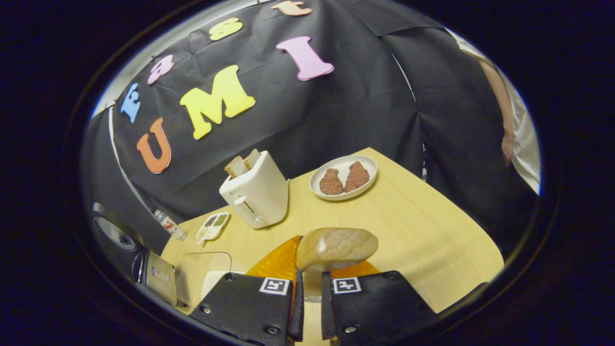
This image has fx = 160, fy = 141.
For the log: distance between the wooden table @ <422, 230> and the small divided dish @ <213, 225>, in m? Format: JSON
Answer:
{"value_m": 0.633}
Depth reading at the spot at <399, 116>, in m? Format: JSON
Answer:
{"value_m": 0.631}
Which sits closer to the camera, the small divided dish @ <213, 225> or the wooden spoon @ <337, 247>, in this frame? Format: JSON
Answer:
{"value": "wooden spoon"}
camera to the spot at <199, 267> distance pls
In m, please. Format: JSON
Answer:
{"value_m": 0.294}
